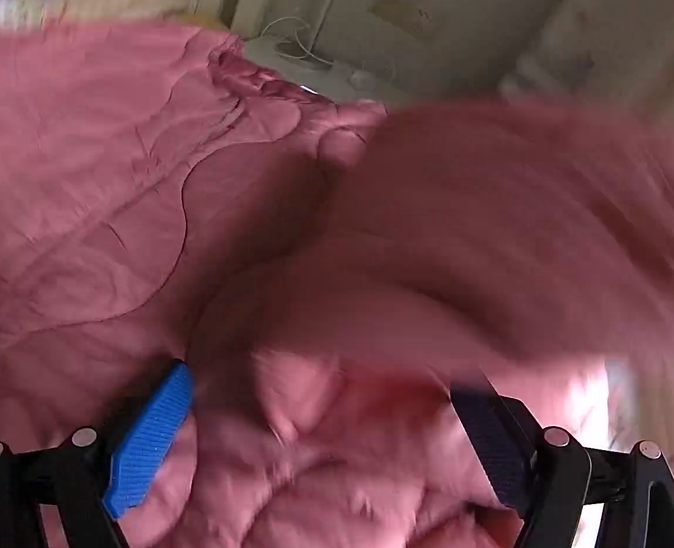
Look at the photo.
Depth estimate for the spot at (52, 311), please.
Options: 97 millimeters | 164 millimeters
97 millimeters
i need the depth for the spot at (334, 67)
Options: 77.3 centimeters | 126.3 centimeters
77.3 centimeters
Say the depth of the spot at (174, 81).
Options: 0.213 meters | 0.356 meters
0.213 meters
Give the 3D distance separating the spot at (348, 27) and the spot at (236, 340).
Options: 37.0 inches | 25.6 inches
37.0 inches
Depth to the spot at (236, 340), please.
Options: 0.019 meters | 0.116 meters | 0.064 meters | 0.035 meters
0.116 meters
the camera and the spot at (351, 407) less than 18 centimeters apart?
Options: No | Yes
Yes
